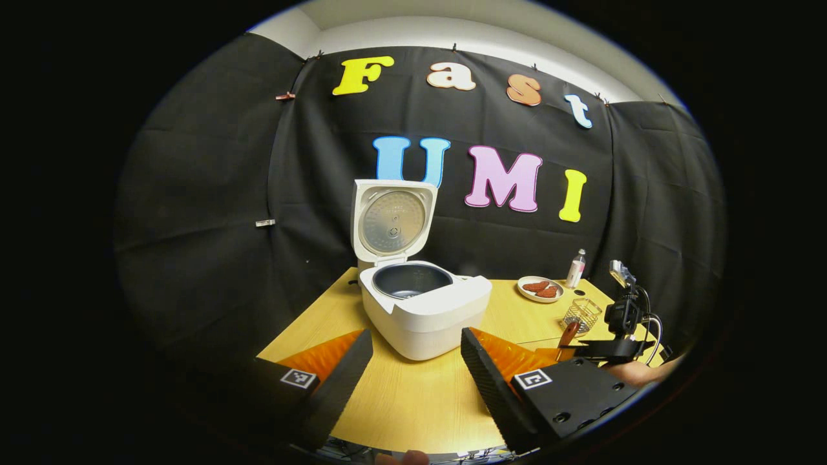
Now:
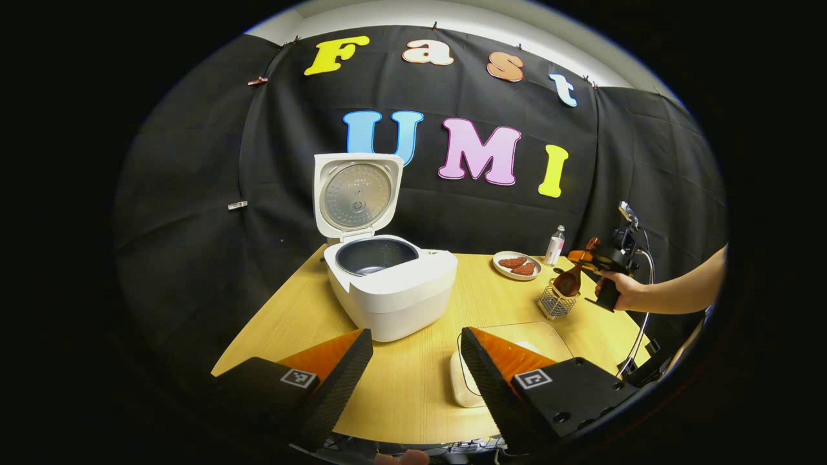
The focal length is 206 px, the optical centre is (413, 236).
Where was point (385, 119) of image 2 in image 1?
[414, 146]
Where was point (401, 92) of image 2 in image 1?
[428, 118]
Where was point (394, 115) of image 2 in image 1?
[422, 142]
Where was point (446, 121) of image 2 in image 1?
[471, 149]
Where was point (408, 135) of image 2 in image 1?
[436, 162]
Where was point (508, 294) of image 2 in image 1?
[533, 315]
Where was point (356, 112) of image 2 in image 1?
[386, 137]
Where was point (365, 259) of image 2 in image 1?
[398, 283]
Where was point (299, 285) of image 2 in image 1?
[328, 305]
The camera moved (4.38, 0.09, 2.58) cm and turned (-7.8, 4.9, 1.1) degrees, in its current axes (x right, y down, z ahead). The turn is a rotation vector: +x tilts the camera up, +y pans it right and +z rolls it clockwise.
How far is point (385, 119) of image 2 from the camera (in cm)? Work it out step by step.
In image 1: (414, 146)
Lens distortion: too large to triangulate
Depth ≈ 70.3 cm
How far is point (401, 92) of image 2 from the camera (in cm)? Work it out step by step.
In image 1: (428, 118)
Lens distortion: too large to triangulate
Depth ≈ 65.6 cm
